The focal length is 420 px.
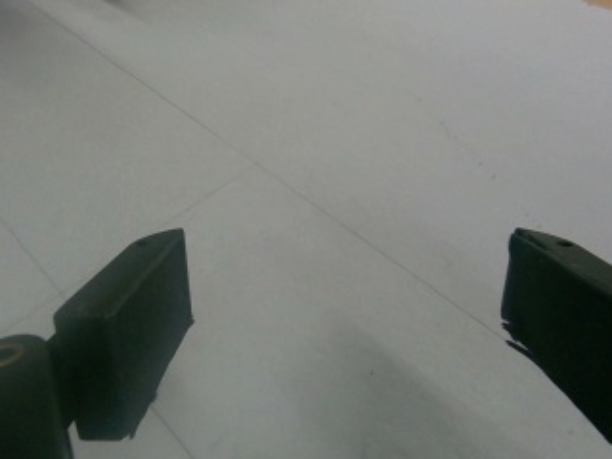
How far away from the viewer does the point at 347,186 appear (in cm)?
18.2

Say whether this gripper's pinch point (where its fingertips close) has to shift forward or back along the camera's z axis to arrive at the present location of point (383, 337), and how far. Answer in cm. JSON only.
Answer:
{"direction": "forward", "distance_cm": 2.7}

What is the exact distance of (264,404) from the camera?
12.5cm

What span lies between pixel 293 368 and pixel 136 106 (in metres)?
0.155

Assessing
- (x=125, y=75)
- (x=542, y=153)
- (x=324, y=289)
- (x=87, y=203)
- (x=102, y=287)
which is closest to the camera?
(x=102, y=287)

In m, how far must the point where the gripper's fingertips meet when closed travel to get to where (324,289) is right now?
0.041

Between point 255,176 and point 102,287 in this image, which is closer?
point 102,287

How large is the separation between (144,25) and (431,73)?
0.179 metres

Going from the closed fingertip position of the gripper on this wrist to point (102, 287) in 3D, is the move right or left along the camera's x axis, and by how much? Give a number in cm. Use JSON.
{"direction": "left", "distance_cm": 4.4}

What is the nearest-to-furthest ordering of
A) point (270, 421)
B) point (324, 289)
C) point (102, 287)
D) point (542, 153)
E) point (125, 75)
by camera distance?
point (102, 287), point (270, 421), point (324, 289), point (542, 153), point (125, 75)

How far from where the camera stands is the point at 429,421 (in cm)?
12.4

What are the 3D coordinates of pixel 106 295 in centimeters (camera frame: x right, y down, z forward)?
(-3.3, 1.1, 6.8)

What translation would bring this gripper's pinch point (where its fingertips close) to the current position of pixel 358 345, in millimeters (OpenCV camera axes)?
(8, 32, 25)

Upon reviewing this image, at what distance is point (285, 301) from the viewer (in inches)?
5.77

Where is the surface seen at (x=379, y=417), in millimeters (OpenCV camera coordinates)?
(22, 56, 124)

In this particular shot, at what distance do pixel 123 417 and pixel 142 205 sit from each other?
117 millimetres

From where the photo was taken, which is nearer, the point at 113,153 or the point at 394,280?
the point at 394,280

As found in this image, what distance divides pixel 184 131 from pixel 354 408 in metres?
0.146

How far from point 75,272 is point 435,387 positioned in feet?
0.426

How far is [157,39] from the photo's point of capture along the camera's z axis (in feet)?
0.824

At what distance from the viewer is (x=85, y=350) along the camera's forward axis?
6.4 centimetres

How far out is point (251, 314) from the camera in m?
0.143

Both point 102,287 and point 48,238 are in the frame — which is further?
point 48,238

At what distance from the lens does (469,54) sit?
0.256 m

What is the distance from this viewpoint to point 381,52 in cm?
25.2

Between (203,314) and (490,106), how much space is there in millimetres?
185

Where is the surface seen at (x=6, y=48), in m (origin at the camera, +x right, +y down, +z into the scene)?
(-0.172, -0.104, 0.238)
